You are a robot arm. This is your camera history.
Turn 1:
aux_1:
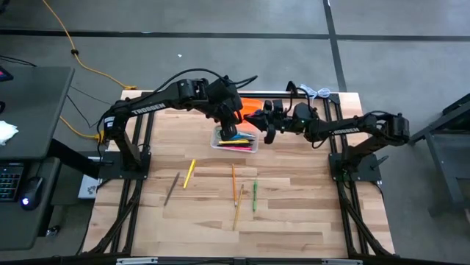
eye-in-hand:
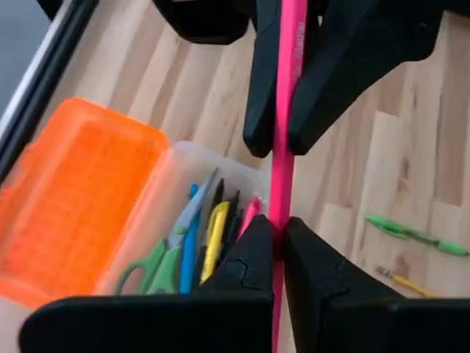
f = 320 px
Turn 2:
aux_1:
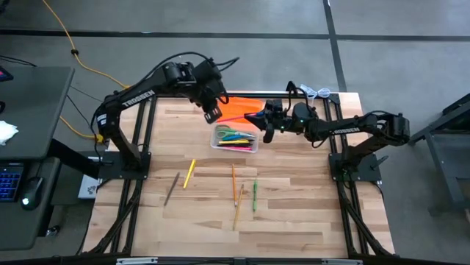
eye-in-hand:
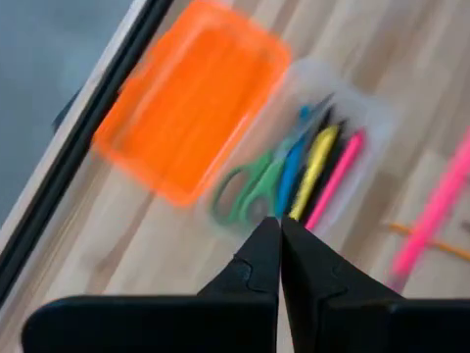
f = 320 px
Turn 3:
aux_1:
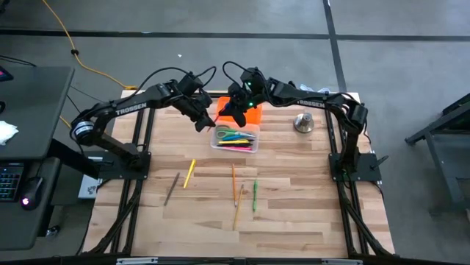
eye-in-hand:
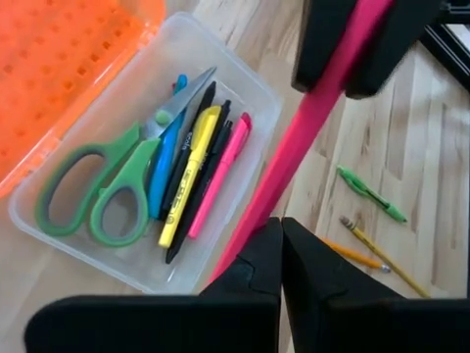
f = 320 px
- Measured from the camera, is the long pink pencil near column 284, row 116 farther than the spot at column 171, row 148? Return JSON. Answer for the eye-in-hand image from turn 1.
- {"result": false}
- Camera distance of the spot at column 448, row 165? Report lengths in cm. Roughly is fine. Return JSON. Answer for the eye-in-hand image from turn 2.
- {"result_cm": 37}
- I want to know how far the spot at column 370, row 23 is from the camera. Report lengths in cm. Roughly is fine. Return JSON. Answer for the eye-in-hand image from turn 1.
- {"result_cm": 9}
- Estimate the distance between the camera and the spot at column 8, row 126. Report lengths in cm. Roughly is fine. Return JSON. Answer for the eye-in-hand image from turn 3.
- {"result_cm": 23}
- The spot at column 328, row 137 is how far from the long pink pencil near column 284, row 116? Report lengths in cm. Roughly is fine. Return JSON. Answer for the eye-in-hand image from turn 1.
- {"result_cm": 34}
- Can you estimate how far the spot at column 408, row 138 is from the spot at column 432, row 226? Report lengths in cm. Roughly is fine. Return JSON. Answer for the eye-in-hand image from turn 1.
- {"result_cm": 12}
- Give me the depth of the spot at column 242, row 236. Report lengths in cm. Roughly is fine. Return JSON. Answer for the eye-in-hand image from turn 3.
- {"result_cm": 9}
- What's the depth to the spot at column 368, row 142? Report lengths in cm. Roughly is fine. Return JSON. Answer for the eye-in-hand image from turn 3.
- {"result_cm": 43}
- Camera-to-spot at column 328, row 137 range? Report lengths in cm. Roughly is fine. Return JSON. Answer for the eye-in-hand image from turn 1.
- {"result_cm": 41}
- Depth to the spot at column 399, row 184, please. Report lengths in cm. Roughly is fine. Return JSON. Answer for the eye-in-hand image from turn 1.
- {"result_cm": 39}
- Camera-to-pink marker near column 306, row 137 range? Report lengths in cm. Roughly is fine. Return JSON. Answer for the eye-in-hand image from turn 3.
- {"result_cm": 8}
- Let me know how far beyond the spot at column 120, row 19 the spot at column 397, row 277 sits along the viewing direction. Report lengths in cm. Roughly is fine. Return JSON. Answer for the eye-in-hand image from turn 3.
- {"result_cm": 10}
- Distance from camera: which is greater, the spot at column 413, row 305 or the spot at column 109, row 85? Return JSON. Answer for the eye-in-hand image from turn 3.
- {"result": "spot at column 109, row 85"}
